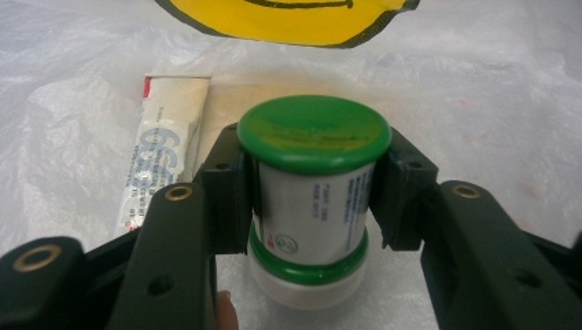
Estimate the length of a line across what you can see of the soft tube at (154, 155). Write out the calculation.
True span ≈ 2.3 cm
Edges: (133, 151), (192, 163)
Apparent span = √((192 − 133)² + (163 − 151)²) = 60 px
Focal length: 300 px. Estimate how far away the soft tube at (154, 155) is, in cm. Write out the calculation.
Distance from the camera = focal length × true span / apparent span = 300 × 2.3 / 60 = 11.5 cm
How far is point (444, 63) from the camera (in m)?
0.178
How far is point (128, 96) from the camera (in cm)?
14.1
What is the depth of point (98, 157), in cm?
12.2
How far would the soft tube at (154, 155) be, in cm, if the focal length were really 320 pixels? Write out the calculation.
Distance from the camera = focal length × true span / apparent span = 320 × 2.3 / 60 = 12.3 cm
